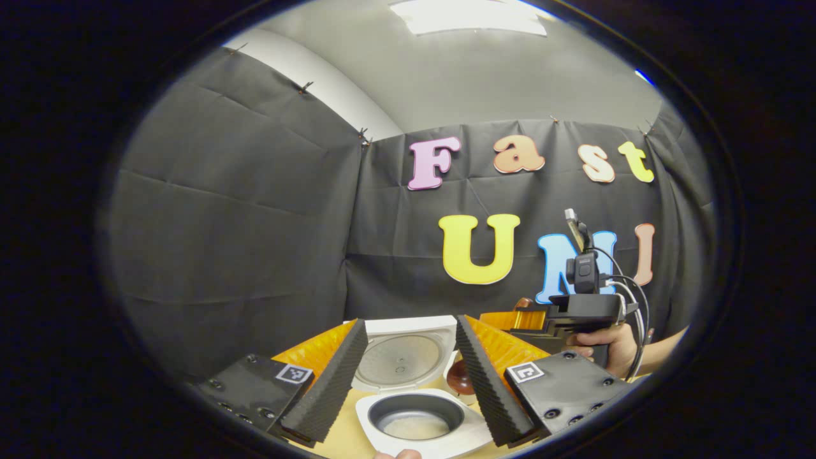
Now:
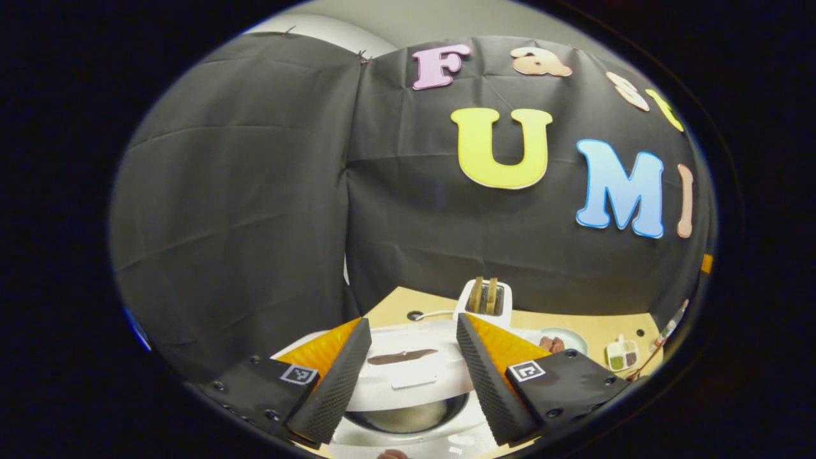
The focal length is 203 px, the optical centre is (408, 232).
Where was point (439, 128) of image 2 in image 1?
[428, 232]
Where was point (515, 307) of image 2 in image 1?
hidden
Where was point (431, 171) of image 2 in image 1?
[419, 268]
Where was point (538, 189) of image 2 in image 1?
[505, 281]
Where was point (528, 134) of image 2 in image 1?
[499, 238]
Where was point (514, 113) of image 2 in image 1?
[489, 219]
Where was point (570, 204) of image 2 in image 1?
[530, 290]
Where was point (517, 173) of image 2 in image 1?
[489, 272]
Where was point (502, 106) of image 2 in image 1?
[481, 212]
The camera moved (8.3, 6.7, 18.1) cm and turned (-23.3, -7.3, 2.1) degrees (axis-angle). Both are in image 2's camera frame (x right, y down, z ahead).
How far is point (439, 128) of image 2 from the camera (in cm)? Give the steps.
Match in image 1: (428, 232)
Lens distortion: too large to triangulate
Depth ≈ 67.0 cm
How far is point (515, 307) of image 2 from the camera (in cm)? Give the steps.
Match in image 1: hidden, so can't triangulate
Depth ≈ 64.5 cm
